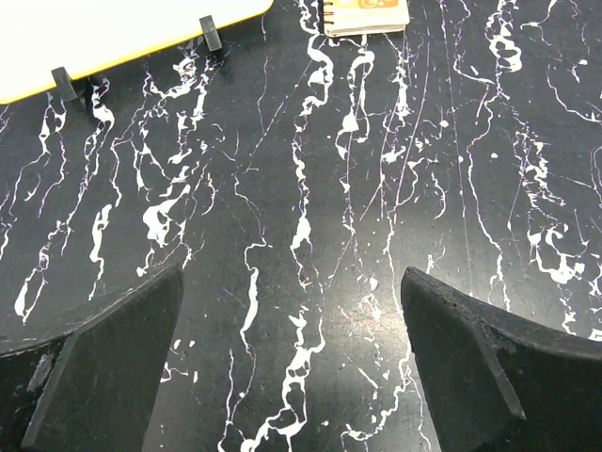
What is the distance between the point at (x=157, y=245) and the point at (x=473, y=266), measured point to point in millimeters? Leave out the unit.

249

The point at (x=473, y=266) is how far from the camera in millimeters? Leave out the unit.

269

More than 400 mm between the camera and the point at (x=357, y=205)?

no

Range to the point at (x=474, y=362) in millimeters? Leave out the unit.

87

Range to the point at (x=157, y=245) in millimeters? Leave out the unit.

307

Estimate depth: the point at (x=294, y=339). (Unit: millimeters) Leave out the unit.

267

I want to know how far the point at (x=394, y=131) is from the camera. (Unit: millimeters) Leave out the unit.

318

